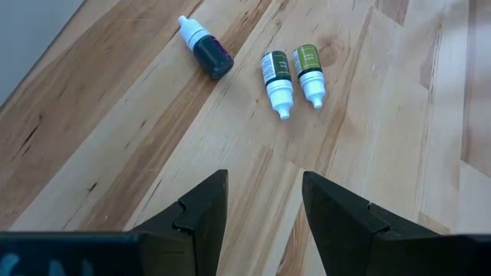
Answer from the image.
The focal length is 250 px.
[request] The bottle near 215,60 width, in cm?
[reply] Around 1.8 cm, I'd say.
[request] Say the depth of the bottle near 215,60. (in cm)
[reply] It's 16.6 cm away.
